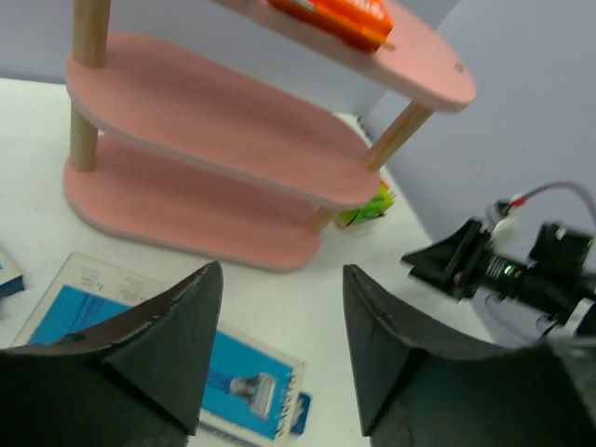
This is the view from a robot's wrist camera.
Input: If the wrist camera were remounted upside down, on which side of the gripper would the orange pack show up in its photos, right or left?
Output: left
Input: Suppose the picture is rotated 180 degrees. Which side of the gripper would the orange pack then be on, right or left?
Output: left
